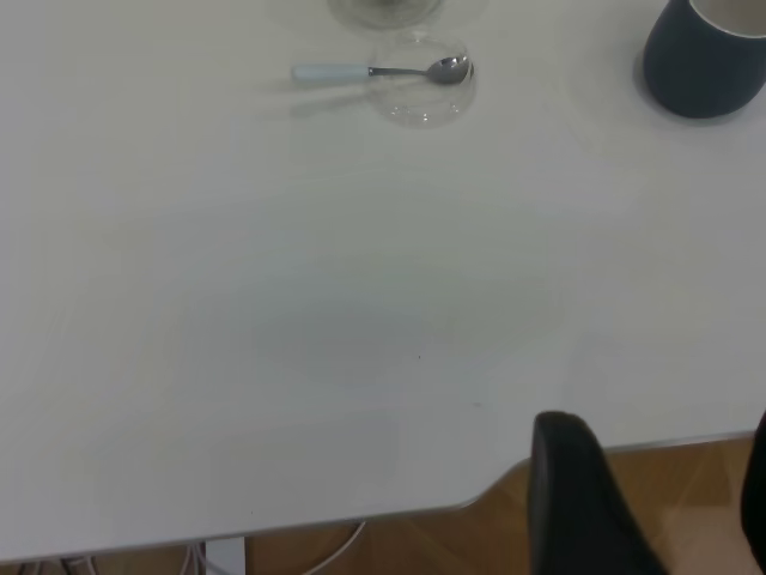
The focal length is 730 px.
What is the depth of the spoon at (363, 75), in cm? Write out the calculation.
Actual span ≈ 14.0 cm
Edges: (293, 79), (469, 69)
Span in pixels = √((469 − 293)² + (79 − 69)²) = 176 px
Distance = focal length × actual span ÷ span in pixels = 730 × 14.0 ÷ 176 = 58.1 cm
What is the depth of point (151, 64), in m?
0.585
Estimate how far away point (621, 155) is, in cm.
56.1
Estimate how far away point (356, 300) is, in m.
0.508
